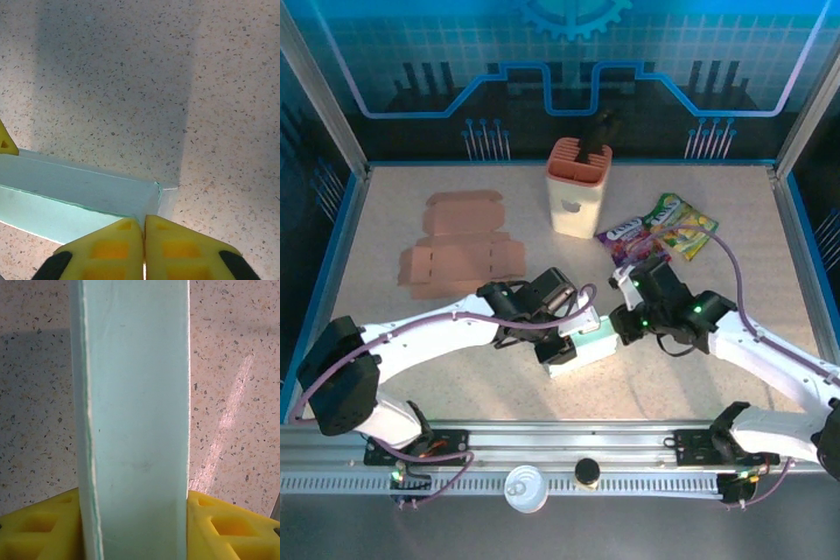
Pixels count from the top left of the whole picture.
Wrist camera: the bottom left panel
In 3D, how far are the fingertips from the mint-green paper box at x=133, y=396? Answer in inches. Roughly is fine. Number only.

2

